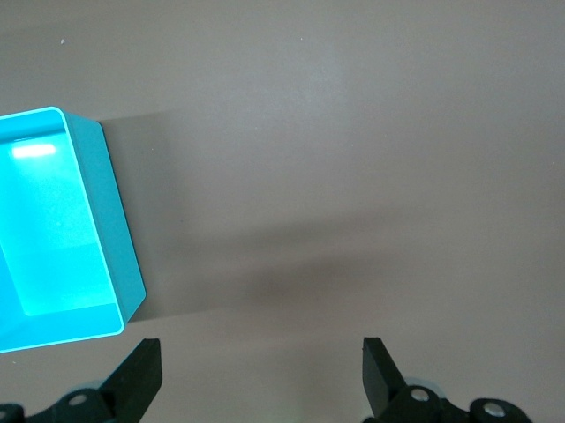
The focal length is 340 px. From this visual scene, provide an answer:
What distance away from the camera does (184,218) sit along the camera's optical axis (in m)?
0.556

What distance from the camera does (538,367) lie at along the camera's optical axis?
0.598 meters

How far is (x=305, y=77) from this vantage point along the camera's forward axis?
50.9cm

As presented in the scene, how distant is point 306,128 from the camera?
0.524 metres

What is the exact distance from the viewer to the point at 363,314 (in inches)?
22.98

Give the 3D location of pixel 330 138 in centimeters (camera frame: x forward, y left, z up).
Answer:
(52.6, -7.0, 11.8)

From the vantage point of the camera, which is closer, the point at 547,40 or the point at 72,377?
the point at 547,40

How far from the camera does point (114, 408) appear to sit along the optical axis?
0.365 ft

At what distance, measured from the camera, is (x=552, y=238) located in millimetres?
550

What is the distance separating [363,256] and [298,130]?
227mm

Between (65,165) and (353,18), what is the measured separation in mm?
496

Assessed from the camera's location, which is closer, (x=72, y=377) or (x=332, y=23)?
(x=332, y=23)

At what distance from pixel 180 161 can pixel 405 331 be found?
0.473 metres

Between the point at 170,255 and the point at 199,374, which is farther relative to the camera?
the point at 199,374

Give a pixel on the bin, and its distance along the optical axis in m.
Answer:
(110, 212), 0.508 m

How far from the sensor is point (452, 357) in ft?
1.958

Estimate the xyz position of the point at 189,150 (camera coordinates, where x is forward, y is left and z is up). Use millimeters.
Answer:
(534, 150, 102)

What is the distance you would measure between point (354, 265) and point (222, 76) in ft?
1.194
